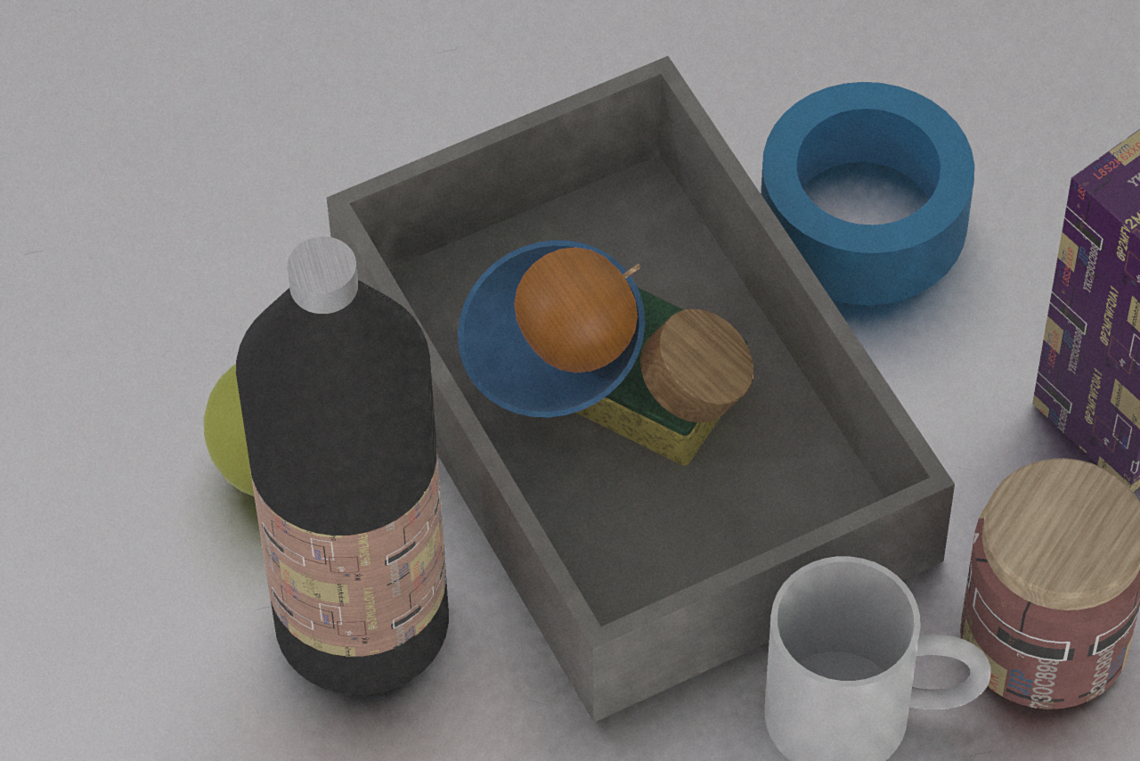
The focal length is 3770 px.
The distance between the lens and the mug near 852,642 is 6.1 ft.
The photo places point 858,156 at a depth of 6.7 ft.
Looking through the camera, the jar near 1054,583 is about 5.8 ft away.
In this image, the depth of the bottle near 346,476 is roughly 5.6 ft.
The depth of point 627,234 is 6.6 ft.
